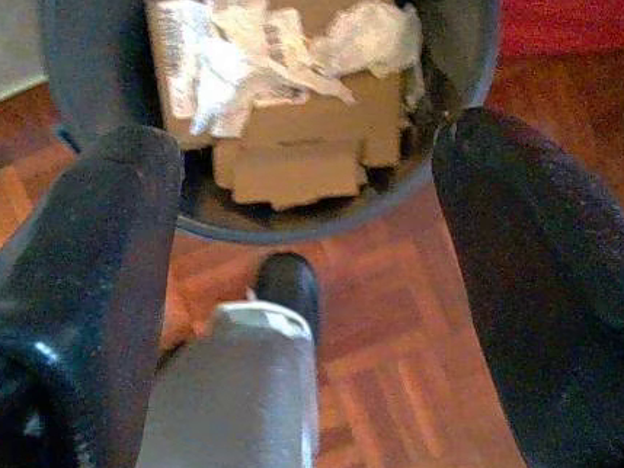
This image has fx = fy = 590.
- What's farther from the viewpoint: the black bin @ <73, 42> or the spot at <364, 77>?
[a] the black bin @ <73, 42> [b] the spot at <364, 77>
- [b] the spot at <364, 77>
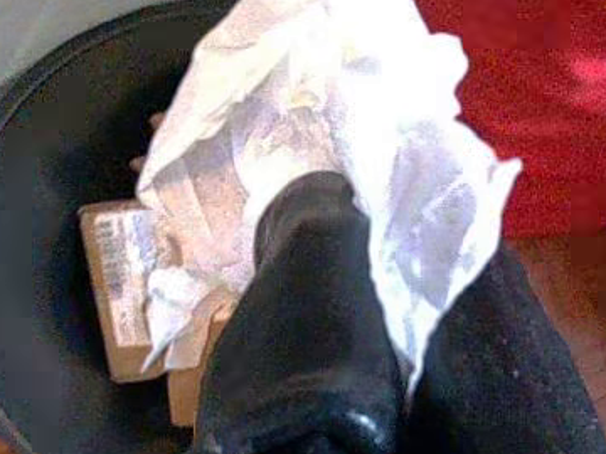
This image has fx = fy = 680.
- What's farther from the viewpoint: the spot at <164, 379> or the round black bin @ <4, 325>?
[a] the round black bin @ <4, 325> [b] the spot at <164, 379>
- [b] the spot at <164, 379>
